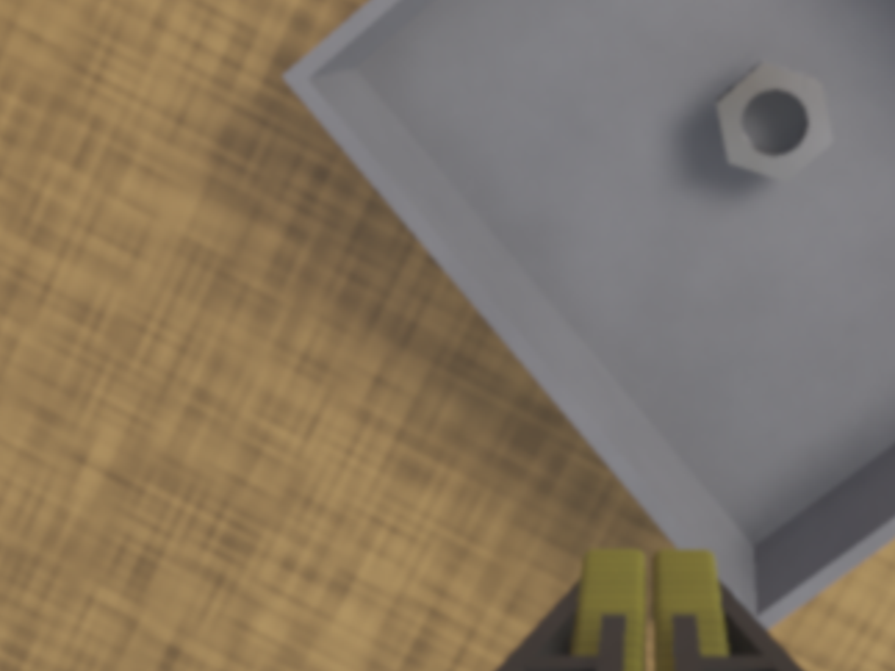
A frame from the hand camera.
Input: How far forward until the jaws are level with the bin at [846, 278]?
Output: 11.2 inches.
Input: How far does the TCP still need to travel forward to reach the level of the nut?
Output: 10.5 inches.
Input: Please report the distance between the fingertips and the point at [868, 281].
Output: 11.5 inches.
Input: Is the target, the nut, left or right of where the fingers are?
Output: Right.
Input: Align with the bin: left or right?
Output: Right.
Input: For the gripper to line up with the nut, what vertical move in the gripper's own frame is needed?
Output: Up by 0.9 inches.
